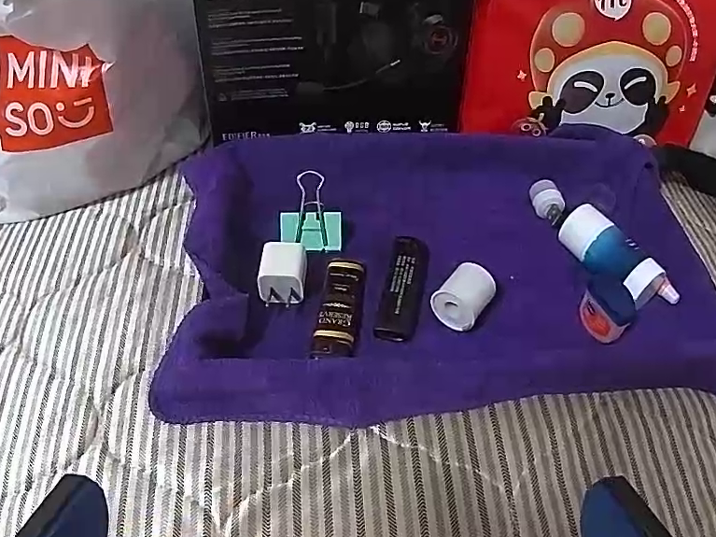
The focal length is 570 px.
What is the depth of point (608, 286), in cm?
32.3
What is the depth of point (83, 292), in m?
0.37
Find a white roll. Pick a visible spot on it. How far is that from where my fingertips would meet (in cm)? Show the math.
Where the fingertips would meet: pixel (343, 466), depth ≈ 13.1 cm
White roll: pixel (465, 294), depth ≈ 32.9 cm
Ahead = object depth − fingertip depth = 32.9 − 13.1 = 19.8 cm
Right of the fingertips ≈ 7.1 cm
Down from the fingertips ≈ -4.8 cm
Distance = √(ahead² + right² + down²) = √(19.8² + 7.1² + (-4.8)²) = 21.6 cm
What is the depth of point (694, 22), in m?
0.36
